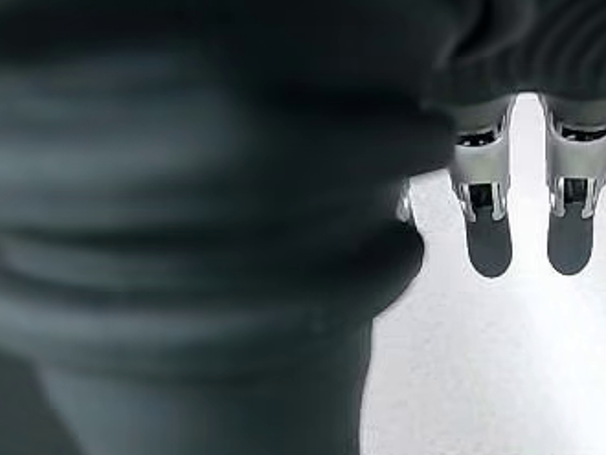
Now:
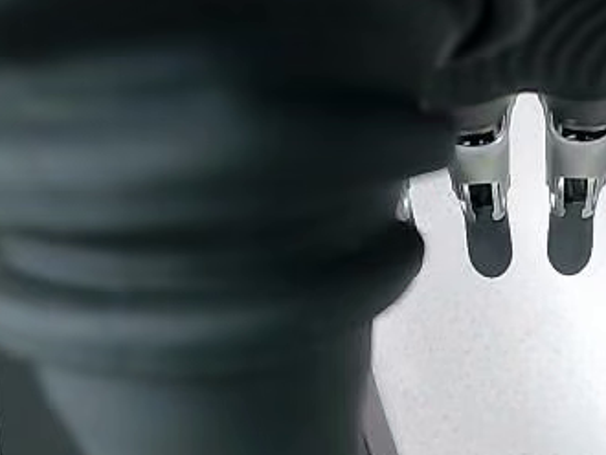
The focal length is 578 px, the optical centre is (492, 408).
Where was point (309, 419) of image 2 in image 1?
on the gripper
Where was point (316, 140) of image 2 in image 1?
on the gripper
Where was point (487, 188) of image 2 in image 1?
on the gripper
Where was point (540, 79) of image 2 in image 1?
on the gripper
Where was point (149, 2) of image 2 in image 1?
on the gripper
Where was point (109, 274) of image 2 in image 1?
on the gripper
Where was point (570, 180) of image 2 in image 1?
on the gripper
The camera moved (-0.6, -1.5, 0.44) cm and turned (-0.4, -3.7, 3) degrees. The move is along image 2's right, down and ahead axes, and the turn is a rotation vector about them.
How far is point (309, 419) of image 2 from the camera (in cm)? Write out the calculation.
Same point in image 1: it moves with the camera, so can't triangulate
Estimated depth ≈ 6.8 cm
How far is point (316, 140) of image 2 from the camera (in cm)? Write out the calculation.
Same point in image 1: it moves with the camera, so can't triangulate
Estimated depth ≈ 5.1 cm
